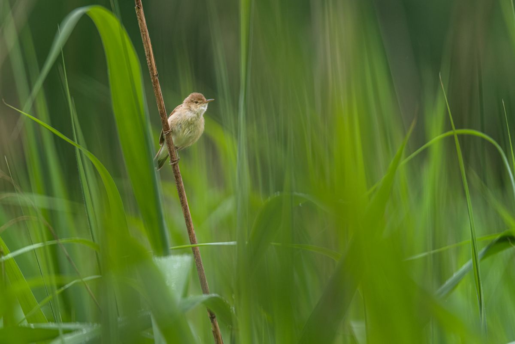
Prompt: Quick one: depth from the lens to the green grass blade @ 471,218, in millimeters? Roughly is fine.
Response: 1000 mm

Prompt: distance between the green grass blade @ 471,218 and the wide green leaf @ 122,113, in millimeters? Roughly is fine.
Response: 470 mm

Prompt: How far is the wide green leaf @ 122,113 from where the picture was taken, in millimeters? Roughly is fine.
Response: 1039 mm

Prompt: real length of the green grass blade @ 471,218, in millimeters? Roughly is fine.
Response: 317 mm

